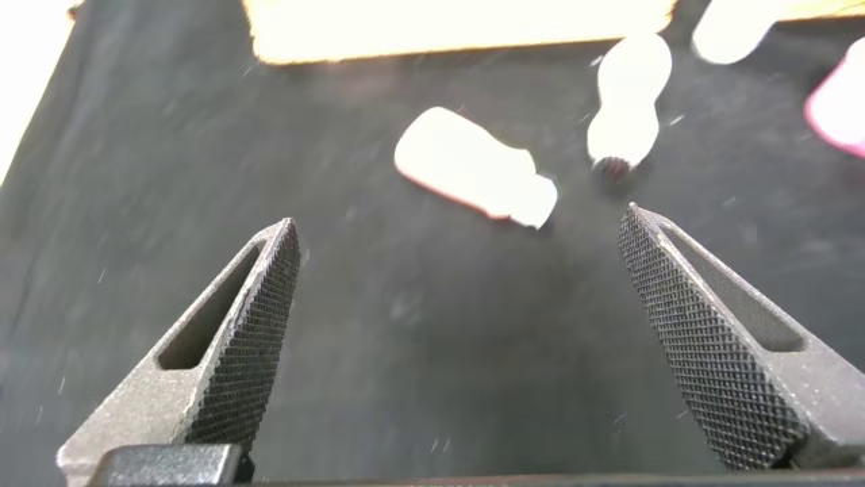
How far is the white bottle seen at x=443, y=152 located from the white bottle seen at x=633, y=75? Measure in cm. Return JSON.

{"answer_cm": 17.2}

